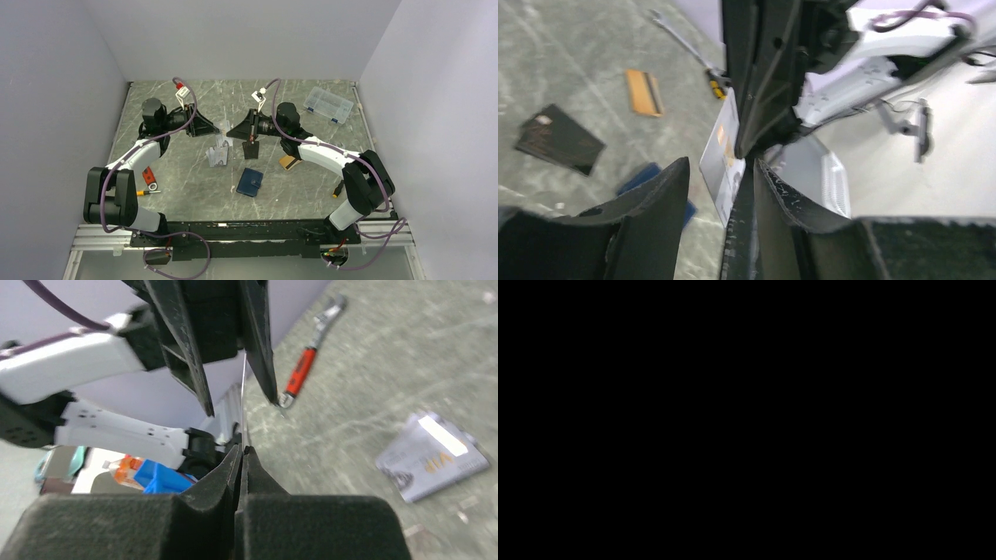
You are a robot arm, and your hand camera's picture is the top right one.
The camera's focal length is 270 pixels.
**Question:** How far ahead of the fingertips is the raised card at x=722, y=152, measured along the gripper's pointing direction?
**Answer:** 0.007 m or so.

